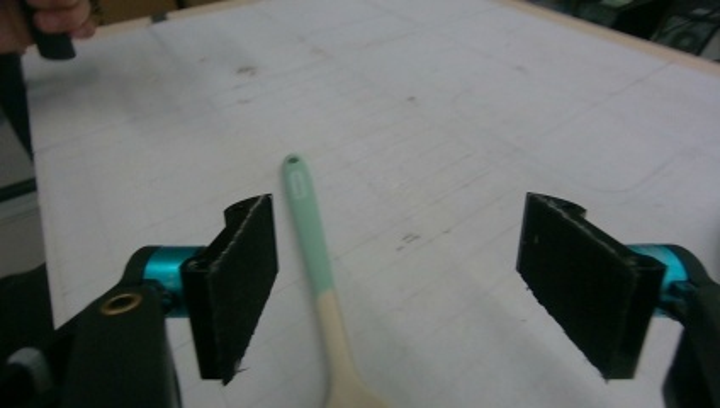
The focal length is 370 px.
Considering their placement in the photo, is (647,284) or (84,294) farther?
(84,294)

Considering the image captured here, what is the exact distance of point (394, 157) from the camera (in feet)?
0.814

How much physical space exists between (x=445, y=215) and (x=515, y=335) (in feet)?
0.243

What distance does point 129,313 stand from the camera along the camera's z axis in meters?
0.059

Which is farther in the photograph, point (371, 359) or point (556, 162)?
point (556, 162)

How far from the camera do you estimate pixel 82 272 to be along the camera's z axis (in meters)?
0.185

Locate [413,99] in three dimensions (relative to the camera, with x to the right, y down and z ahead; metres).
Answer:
(0.043, -0.084, 0.301)

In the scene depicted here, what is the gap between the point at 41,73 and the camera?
13.37 inches

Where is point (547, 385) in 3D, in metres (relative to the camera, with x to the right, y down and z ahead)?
(0.074, 0.072, 0.146)

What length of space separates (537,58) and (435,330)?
1.009 ft

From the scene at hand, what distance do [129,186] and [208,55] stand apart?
0.624 ft

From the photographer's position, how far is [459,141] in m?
0.260

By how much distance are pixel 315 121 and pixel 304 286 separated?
0.468ft

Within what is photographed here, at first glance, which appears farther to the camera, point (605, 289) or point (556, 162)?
point (556, 162)

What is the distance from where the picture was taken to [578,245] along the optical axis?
8.0 cm

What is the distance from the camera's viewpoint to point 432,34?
15.61 inches

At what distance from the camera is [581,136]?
26.4 centimetres
